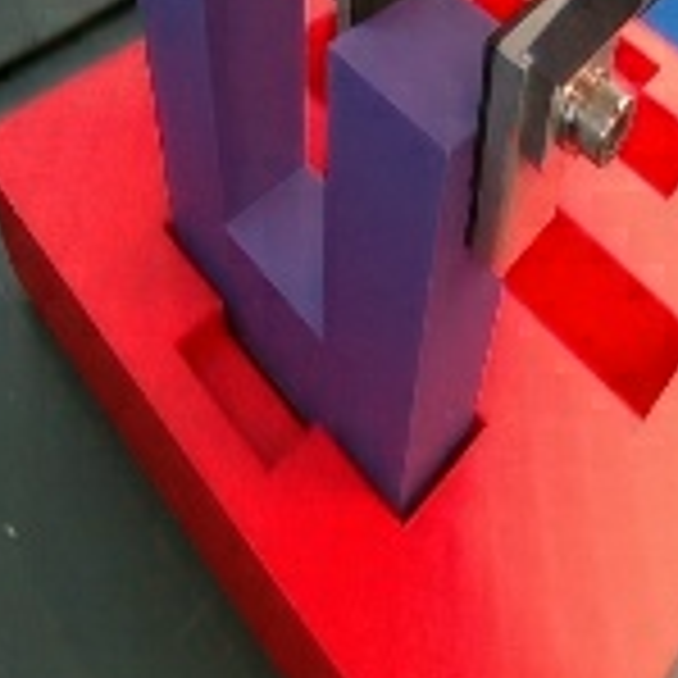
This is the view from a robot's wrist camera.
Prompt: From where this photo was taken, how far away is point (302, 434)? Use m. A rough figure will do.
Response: 0.21 meters

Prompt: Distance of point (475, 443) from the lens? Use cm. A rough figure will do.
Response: 19 centimeters

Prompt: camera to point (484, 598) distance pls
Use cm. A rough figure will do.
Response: 17 centimeters

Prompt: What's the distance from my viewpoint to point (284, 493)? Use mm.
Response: 183 millimeters

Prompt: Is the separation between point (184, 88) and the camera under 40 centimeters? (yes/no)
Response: yes

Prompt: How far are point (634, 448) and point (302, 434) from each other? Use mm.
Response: 93 millimeters

